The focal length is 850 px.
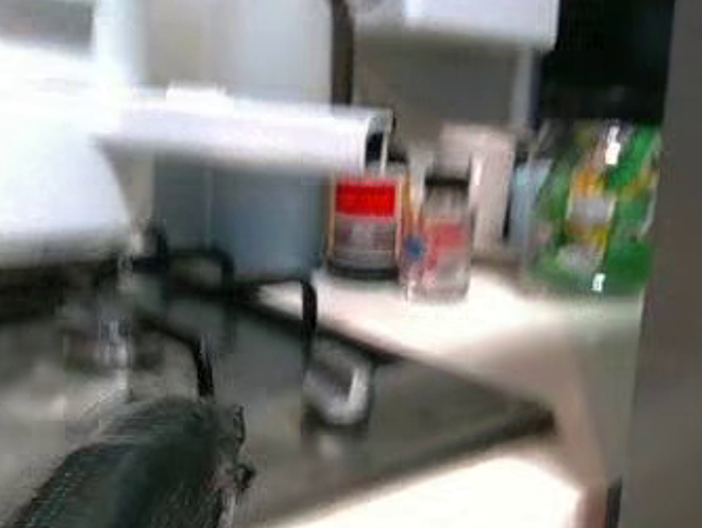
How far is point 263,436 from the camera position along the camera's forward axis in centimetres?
34.3

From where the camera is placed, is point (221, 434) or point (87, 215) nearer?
point (221, 434)

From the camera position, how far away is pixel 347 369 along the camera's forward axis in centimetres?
34.7

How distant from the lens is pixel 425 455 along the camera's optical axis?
1.119 ft

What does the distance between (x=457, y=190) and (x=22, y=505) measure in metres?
0.63

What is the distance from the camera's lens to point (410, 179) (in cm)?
68.0

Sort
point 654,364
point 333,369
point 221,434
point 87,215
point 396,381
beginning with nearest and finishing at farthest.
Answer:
point 221,434 → point 654,364 → point 333,369 → point 396,381 → point 87,215

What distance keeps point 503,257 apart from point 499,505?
48.4cm

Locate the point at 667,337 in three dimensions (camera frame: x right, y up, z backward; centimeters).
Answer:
(10.8, -2.5, -27.9)

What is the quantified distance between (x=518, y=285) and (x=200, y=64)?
0.30 m

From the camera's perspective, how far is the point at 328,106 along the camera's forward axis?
2.284 feet

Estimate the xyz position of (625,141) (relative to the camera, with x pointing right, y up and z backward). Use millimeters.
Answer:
(201, 90, -615)

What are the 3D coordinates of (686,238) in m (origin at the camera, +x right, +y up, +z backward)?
(0.111, 0.009, -0.272)

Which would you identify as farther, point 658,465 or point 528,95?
point 528,95

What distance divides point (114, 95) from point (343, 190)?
20.9 cm

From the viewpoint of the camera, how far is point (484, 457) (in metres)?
0.36

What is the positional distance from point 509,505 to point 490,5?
2.114 ft

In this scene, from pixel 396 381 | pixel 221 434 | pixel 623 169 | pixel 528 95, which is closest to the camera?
pixel 221 434

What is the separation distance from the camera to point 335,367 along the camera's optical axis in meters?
0.35

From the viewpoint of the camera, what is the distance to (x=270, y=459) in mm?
325

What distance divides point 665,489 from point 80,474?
0.26 meters

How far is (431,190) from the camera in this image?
68.2 cm

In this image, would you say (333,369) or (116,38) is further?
(116,38)
